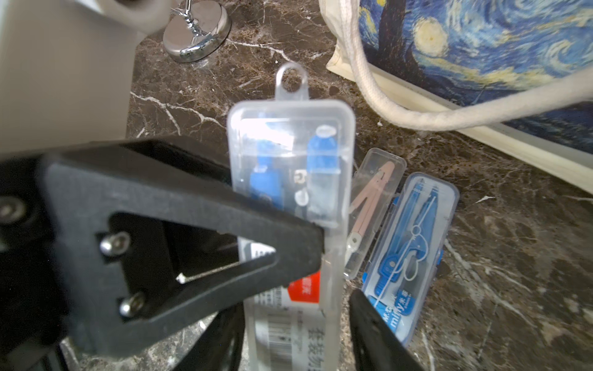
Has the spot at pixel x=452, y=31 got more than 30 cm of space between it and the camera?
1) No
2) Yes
1
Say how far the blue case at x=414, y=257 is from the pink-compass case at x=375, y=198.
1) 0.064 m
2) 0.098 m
1
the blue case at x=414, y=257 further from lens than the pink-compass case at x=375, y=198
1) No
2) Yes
1
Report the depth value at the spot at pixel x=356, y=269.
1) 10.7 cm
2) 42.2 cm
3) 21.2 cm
3
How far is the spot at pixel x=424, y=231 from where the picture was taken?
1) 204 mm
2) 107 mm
1
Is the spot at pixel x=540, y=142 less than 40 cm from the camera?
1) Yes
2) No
1
